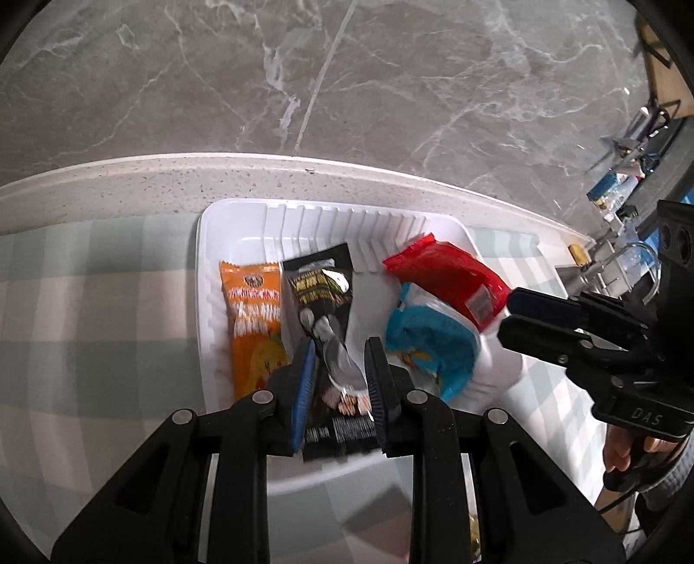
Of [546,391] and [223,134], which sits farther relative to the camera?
[546,391]

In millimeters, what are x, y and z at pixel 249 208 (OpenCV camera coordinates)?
(-78, -62, 219)

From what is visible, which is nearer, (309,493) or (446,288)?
(309,493)

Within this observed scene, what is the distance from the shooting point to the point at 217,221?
20.5cm

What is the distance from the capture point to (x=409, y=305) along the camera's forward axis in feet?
0.691

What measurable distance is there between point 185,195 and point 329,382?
0.628 ft

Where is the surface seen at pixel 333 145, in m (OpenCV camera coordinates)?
(-0.005, -0.122, 0.225)

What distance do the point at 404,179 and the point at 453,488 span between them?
0.290m

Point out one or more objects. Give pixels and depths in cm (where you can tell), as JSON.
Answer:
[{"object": "orange packet", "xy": [254, 321], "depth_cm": 17.7}, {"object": "white plastic tray", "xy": [243, 221], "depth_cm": 22.3}, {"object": "black packet", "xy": [325, 304]}, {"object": "metal tap", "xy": [596, 267]}, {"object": "blue packet", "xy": [430, 343], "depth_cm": 20.2}, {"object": "red packet", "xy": [456, 278], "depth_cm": 24.6}]

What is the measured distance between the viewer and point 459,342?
7.73 inches

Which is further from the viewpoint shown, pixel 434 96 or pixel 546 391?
pixel 546 391

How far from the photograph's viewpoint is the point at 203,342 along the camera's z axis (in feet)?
0.495

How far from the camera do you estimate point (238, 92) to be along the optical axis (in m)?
0.151

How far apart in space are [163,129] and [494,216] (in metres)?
0.461

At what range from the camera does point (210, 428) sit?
0.067 m

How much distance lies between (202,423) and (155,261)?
17.3 centimetres

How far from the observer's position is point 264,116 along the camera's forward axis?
17.7cm

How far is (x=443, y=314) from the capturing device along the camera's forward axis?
0.669ft
